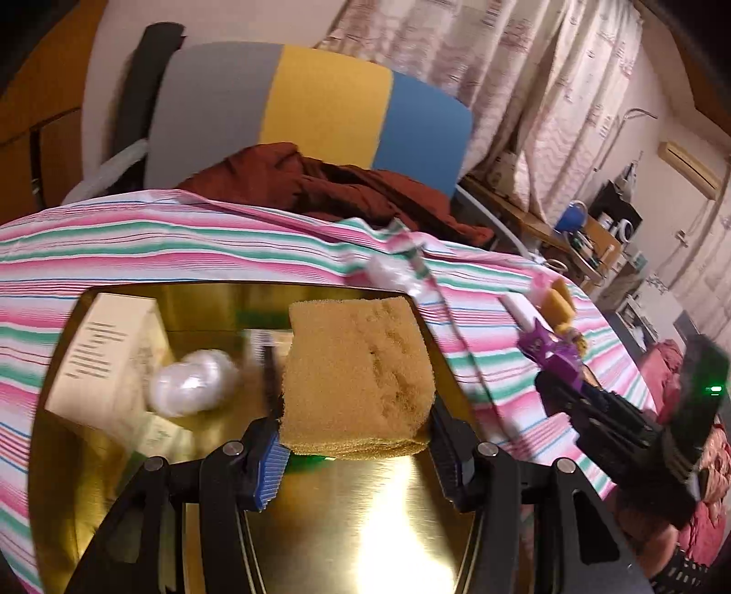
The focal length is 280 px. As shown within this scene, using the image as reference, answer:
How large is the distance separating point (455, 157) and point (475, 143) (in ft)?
0.738

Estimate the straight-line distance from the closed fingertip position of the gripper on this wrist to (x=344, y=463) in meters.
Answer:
0.075

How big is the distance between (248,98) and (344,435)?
91.3 cm

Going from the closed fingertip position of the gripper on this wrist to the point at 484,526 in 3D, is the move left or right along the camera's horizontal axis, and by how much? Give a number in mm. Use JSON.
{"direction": "right", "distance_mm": 28}

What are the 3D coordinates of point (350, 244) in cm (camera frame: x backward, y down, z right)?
(-36.2, -9.8, -1.1)

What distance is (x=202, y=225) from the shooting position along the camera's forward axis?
29.9 cm

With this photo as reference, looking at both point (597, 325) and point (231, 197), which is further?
point (597, 325)

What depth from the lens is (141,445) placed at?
0.349ft

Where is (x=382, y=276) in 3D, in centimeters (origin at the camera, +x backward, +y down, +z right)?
(-28.3, -4.3, 2.4)

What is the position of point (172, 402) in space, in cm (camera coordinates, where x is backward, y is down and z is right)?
(-13.0, 4.8, -10.7)

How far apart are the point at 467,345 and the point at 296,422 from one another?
0.241 meters

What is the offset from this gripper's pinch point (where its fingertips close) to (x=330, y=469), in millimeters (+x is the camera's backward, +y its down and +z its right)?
(-35, 64, -19)

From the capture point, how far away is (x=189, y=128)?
1.911ft

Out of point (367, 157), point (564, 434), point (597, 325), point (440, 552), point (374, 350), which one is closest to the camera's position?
point (374, 350)

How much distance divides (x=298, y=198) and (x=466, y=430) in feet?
1.538

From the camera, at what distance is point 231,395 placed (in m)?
0.165

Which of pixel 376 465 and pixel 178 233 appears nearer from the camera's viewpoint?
pixel 376 465

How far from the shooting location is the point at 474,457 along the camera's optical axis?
70 mm

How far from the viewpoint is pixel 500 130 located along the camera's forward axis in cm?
97.2

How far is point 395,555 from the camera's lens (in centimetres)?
13.2

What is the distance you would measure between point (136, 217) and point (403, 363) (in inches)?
15.20

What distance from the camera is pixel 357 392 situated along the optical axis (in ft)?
0.322

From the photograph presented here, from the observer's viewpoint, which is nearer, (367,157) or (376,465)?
(376,465)

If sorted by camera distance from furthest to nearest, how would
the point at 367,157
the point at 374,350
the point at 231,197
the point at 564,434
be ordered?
the point at 367,157
the point at 231,197
the point at 564,434
the point at 374,350

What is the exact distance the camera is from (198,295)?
0.588 ft

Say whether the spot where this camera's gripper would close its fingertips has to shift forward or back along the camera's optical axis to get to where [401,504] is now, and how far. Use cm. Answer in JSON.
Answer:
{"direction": "forward", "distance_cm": 2.9}

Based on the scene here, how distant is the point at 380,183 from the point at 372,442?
534 millimetres
